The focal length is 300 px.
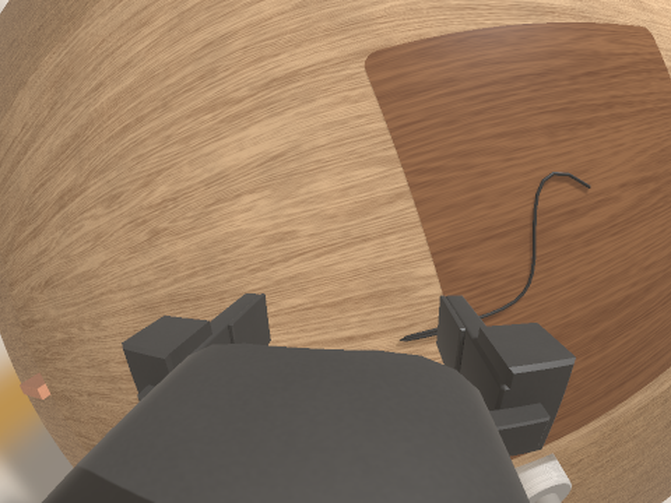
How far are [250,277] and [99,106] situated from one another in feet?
0.899

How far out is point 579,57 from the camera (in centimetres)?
16.3

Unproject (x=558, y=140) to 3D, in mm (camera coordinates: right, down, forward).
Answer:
(180, -93, 184)

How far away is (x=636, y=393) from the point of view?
0.673 feet

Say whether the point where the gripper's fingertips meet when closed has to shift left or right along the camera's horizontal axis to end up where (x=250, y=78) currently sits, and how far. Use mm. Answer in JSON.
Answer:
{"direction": "left", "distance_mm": 79}

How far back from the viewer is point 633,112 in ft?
0.525

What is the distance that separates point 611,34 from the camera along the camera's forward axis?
14.6cm

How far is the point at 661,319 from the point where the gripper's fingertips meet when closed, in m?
0.380

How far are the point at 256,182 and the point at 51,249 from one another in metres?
0.351

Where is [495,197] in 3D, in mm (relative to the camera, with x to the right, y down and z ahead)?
(121, -42, 202)

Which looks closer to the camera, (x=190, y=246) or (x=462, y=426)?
(x=462, y=426)

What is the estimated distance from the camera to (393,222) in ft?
0.714

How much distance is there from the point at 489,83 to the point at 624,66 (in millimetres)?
175

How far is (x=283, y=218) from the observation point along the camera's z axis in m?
0.229

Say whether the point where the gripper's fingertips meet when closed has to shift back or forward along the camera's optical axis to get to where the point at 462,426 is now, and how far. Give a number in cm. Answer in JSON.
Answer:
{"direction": "back", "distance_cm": 8.4}

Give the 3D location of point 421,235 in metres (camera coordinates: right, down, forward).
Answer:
(0.064, -0.012, 0.216)

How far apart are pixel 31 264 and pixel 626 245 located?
782 mm

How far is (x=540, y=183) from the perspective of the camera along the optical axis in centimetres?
19.2

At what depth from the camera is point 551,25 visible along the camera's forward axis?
6.38 inches

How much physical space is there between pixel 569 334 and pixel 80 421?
30.39 inches

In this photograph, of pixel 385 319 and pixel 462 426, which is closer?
pixel 462 426

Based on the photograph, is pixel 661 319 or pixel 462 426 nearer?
pixel 462 426

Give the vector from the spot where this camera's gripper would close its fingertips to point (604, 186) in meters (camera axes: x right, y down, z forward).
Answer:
(0.230, -0.085, 0.071)

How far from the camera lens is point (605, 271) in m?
0.194

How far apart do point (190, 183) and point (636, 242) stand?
42.4 centimetres
